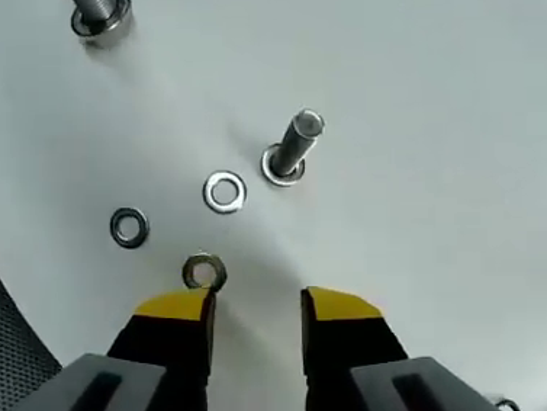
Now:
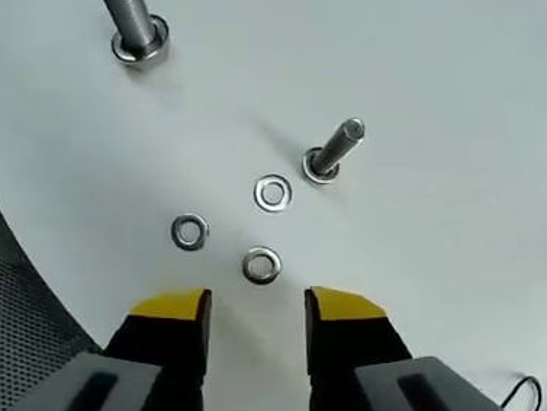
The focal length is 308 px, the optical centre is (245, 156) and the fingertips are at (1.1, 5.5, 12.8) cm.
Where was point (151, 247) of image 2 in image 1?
[91, 240]
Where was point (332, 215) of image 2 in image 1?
[291, 219]
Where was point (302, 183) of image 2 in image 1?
[259, 183]
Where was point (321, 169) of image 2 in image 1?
[281, 169]
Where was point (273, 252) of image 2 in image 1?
[217, 259]
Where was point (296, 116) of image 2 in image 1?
[263, 109]
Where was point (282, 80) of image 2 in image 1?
[251, 66]
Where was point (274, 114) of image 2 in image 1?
[237, 102]
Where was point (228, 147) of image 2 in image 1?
[181, 136]
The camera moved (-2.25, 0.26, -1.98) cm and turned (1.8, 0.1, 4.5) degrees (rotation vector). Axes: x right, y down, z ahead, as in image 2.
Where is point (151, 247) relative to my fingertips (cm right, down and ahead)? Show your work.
In image 1: (91, 240)
Lens distortion: too large to triangulate
Estimated depth ≈ 15.0 cm
Right of the camera ≈ -4.9 cm
Down from the camera ≈ 4.7 cm
Offset = (right, down, depth) - fingertips = (-4.9, 4.7, 15.0) - (1.1, 5.5, 12.8) = (-6.0, -0.8, 2.2) cm
Would closing now pinch that exact spot? no
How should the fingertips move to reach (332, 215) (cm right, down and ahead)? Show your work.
In image 1: (291, 219)
Lens distortion: too large to triangulate
Estimated depth ≈ 15.6 cm
Right of the camera ≈ 4.6 cm
Down from the camera ≈ 3.1 cm
Offset = (right, down, depth) - fingertips = (4.6, 3.1, 15.6) - (1.1, 5.5, 12.8) = (3.5, -2.4, 2.8) cm
Would closing now pinch that exact spot? no
